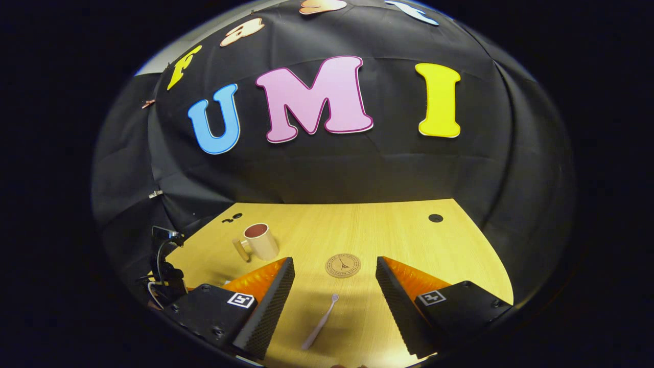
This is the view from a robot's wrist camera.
1. If I'm looking through this camera, how far away is the spot at [210, 238]?
52.6 cm.
2. Check which of the spot at [369, 192] and the spot at [331, 121] is farther from the camera.
The spot at [369, 192].
3. please estimate depth for the spot at [342, 156]
55.7 cm.
4. Need depth of the spot at [220, 90] from the camera.
43.7 cm.
5. At what distance from the camera does the spot at [427, 124] appear?
43.3 cm.
6. What is the depth value of the spot at [448, 220]?
45.6 cm.
